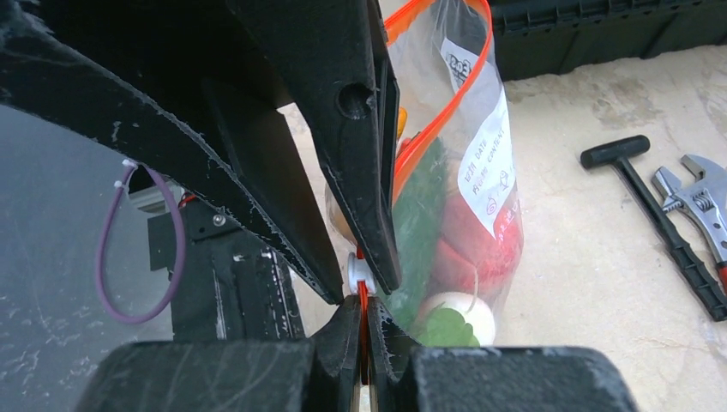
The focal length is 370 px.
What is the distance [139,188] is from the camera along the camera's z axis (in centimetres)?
44.3

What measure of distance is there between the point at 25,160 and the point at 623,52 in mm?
792

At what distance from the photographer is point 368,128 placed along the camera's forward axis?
3.50 inches

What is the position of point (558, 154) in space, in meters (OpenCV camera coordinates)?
(0.221, -0.065, 0.434)

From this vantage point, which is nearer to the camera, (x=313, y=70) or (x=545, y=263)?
(x=313, y=70)

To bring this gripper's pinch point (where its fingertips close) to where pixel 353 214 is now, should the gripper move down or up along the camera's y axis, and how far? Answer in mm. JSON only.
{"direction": "up", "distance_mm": 35}

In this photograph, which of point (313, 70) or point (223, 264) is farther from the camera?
point (223, 264)

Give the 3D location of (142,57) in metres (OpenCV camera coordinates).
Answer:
(-0.046, -0.031, 0.075)

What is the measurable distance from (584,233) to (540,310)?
9.9 centimetres

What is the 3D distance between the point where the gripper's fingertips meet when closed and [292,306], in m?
0.25

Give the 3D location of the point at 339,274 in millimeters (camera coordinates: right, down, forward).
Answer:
(-12, 24, 141)

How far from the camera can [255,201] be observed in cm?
10.1

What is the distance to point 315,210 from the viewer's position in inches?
5.53

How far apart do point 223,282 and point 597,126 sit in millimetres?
469

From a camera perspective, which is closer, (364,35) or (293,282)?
(364,35)

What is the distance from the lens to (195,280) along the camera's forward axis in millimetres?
389

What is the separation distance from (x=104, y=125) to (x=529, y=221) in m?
0.40

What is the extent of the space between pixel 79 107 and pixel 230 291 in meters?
0.34

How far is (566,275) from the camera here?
1.219ft

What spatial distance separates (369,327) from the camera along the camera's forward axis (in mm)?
104

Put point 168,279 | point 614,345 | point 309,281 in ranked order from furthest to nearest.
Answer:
point 168,279 → point 614,345 → point 309,281

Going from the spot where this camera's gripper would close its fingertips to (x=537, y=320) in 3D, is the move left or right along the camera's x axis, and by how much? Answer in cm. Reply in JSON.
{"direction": "right", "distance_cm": 16.3}

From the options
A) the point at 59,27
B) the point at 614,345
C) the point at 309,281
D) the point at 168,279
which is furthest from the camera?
the point at 168,279

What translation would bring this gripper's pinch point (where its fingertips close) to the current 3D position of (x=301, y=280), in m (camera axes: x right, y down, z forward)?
(-0.070, 0.037, 0.244)

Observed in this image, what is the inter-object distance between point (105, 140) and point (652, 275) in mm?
450

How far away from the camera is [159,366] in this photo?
32 mm

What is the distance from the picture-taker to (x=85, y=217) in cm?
43.2
